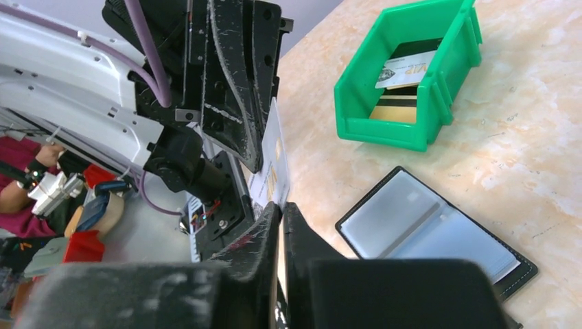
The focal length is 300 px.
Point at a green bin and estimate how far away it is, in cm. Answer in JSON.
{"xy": [427, 20], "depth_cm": 36.8}
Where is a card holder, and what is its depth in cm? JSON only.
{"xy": [524, 272], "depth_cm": 22.2}
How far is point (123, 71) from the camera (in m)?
0.304
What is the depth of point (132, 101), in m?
0.326
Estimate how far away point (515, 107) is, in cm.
30.1
